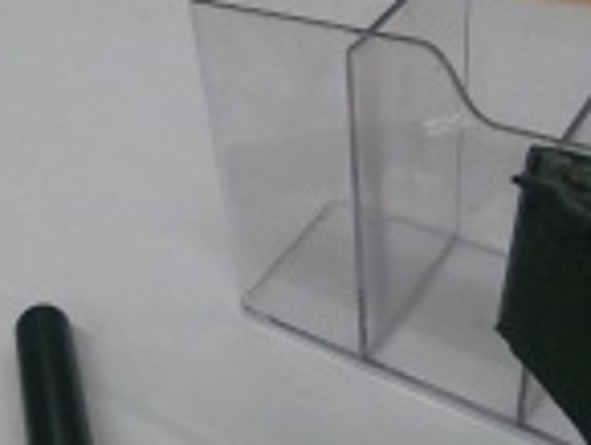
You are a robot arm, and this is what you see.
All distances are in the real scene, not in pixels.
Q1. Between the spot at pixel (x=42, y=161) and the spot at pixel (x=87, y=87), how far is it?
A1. about 0.052 metres

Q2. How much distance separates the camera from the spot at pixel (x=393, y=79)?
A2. about 0.180 metres

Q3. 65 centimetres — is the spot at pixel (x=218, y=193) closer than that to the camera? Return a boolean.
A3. true

